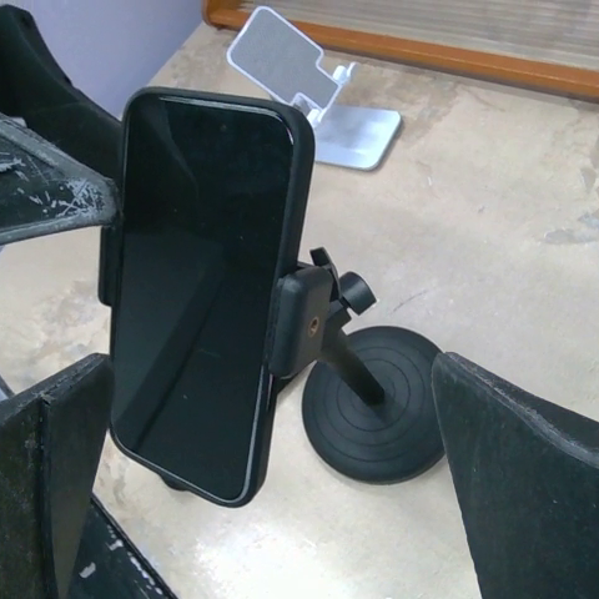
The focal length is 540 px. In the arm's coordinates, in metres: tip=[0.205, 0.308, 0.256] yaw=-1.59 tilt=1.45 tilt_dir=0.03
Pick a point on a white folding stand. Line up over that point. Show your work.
White folding stand: at (273, 53)
Going straight down, the gripper lands at: (428, 515)
Offset right in the image ≈ -0.058 m
Offset up in the image ≈ 0.350 m
Image right, in the arm's axes = (cos(yaw), sin(yaw)) = (cos(-1.59), sin(-1.59)) = (-0.019, -1.000)
Image up, in the arm's axes = (-sin(yaw), cos(yaw)) = (1.000, -0.019)
Move = offset right * image right + offset up * image up = -0.058 * (-0.019, -1.000) + 0.350 * (1.000, -0.019) = (0.351, 0.051) m
Goal = tip + move = (0.205, 0.308) + (0.351, 0.051) = (0.556, 0.359) m
Distance to move = sqrt(0.351^2 + 0.051^2) = 0.355 m
Lined up before moving (within 0.02 m)? 0.355 >= 0.02, so no
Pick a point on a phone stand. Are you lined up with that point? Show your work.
Phone stand: at (368, 414)
Going straight down, the gripper lands at: (428, 515)
Offset right in the image ≈ -0.028 m
Offset up in the image ≈ 0.064 m
Image right, in the arm's axes = (cos(yaw), sin(yaw)) = (cos(-1.59), sin(-1.59)) = (-0.019, -1.000)
Image up, in the arm's axes = (-sin(yaw), cos(yaw)) = (1.000, -0.019)
Move = offset right * image right + offset up * image up = -0.028 * (-0.019, -1.000) + 0.064 * (1.000, -0.019) = (0.065, 0.027) m
Goal = tip + move = (0.205, 0.308) + (0.065, 0.027) = (0.270, 0.335) m
Distance to move = sqrt(0.065^2 + 0.027^2) = 0.070 m
Lined up (within 0.02 m)? 0.070 >= 0.02, so no
